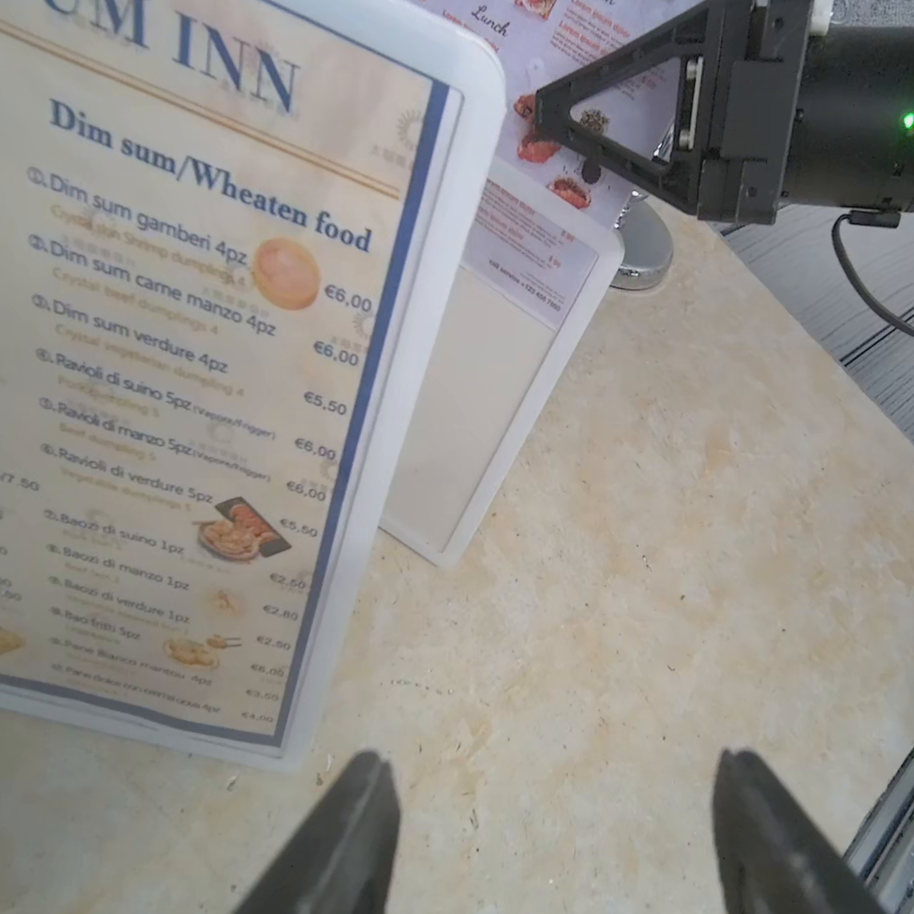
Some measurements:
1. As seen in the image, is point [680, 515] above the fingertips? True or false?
true
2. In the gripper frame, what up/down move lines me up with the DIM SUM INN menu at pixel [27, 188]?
up: 6.6cm
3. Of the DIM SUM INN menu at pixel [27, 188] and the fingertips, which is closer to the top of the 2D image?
the DIM SUM INN menu at pixel [27, 188]
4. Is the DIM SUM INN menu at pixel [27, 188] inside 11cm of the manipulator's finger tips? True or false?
false
